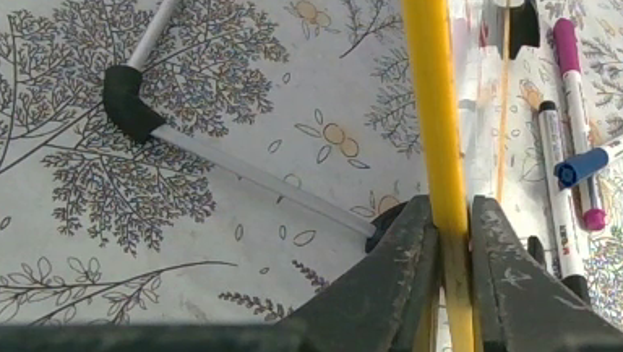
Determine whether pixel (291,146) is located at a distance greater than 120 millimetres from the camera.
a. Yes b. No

a

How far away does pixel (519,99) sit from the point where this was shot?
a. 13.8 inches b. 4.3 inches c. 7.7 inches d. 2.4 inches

a

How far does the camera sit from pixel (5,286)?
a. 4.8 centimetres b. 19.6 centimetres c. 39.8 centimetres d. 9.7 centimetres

b

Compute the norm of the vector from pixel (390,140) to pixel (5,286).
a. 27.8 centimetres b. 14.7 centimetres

b

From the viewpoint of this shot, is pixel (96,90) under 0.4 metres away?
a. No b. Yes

b

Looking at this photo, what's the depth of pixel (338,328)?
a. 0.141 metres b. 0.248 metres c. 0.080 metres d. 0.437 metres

c

